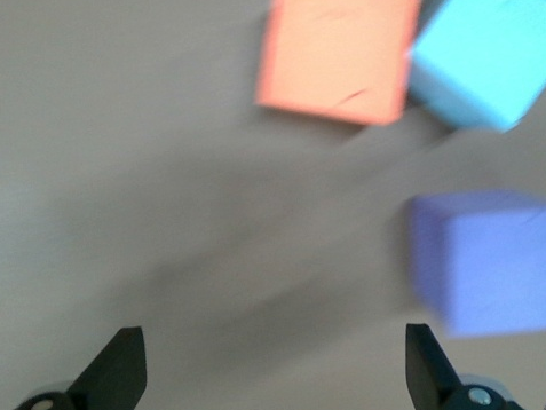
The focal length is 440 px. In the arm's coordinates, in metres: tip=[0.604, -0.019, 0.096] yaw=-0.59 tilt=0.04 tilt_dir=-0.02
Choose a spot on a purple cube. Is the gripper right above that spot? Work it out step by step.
Purple cube: pixel (491, 250)
Where the gripper would land: (279, 255)
Offset right in the picture ≈ 0.103 m
Offset up in the picture ≈ 0.016 m
Picture right, in the arm's axes = (cos(yaw), sin(yaw)) = (cos(-0.59), sin(-0.59)) = (0.831, -0.556)
Picture up, in the arm's axes = (-sin(yaw), cos(yaw)) = (0.556, 0.831)
Move = offset right · picture right + offset up · picture up = 0.103 · (0.831, -0.556) + 0.016 · (0.556, 0.831) = (0.094, -0.044) m
Target = tip + move = (0.604, -0.019) + (0.094, -0.044) = (0.698, -0.063) m
Length of the move = √(0.094² + (-0.044)²) = 0.104 m
Lined up (within 0.02 m)? 0.104 ≥ 0.02, so no
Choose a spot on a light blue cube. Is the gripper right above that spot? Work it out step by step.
Light blue cube: pixel (499, 33)
Where the gripper would land: (279, 255)
Offset right in the picture ≈ 0.103 m
Offset up in the picture ≈ 0.117 m
Picture right, in the arm's axes = (cos(yaw), sin(yaw)) = (cos(-0.59), sin(-0.59)) = (0.831, -0.556)
Picture up, in the arm's axes = (-sin(yaw), cos(yaw)) = (0.556, 0.831)
Move = offset right · picture right + offset up · picture up = 0.103 · (0.831, -0.556) + 0.117 · (0.556, 0.831) = (0.151, 0.040) m
Target = tip + move = (0.604, -0.019) + (0.151, 0.040) = (0.755, 0.021) m
Length of the move = √(0.151² + 0.040²) = 0.156 m
Lined up (within 0.02 m)? 0.156 ≥ 0.02, so no
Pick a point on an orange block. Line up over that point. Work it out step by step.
Orange block: pixel (339, 28)
Where the gripper would land: (279, 255)
Offset right in the picture ≈ 0.030 m
Offset up in the picture ≈ 0.121 m
Picture right, in the arm's axes = (cos(yaw), sin(yaw)) = (cos(-0.59), sin(-0.59)) = (0.831, -0.556)
Picture up, in the arm's axes = (-sin(yaw), cos(yaw)) = (0.556, 0.831)
Move = offset right · picture right + offset up · picture up = 0.030 · (0.831, -0.556) + 0.121 · (0.556, 0.831) = (0.092, 0.084) m
Target = tip + move = (0.604, -0.019) + (0.092, 0.084) = (0.696, 0.065) m
Length of the move = √(0.092² + 0.084²) = 0.125 m
Lined up before moving (within 0.02 m)? 0.125 ≥ 0.02, so no
